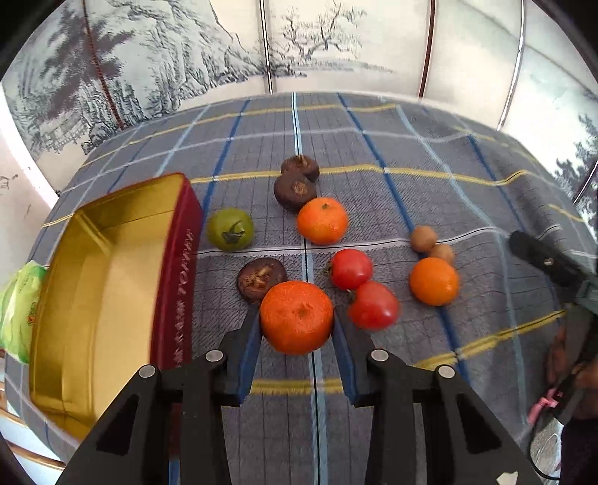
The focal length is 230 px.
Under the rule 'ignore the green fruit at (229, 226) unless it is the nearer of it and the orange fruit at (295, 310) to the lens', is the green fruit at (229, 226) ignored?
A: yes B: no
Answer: A
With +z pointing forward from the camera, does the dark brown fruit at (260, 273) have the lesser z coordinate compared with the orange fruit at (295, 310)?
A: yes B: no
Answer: B
